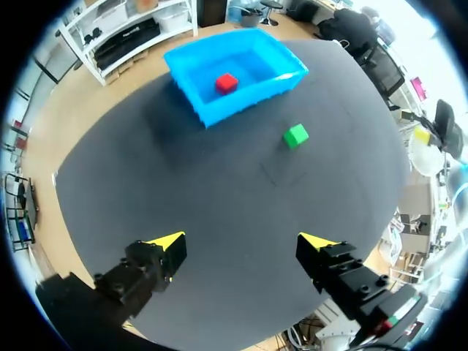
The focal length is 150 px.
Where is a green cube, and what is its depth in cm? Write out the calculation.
Location: (295, 135)
Endpoints: (289, 128), (300, 144)
Apparent size = √((300 − 289)² + (144 − 128)²) = 19 px
Real size ≈ 3.3 cm
Depth = focal length × real size ÷ apparent size = 150 × 3.3 ÷ 19 = 26.1 cm
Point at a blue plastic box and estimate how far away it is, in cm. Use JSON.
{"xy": [207, 106], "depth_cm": 18.5}
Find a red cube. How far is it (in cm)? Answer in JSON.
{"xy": [226, 82], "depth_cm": 23.3}
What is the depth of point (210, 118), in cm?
22.8
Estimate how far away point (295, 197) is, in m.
0.26
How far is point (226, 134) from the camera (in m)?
0.26
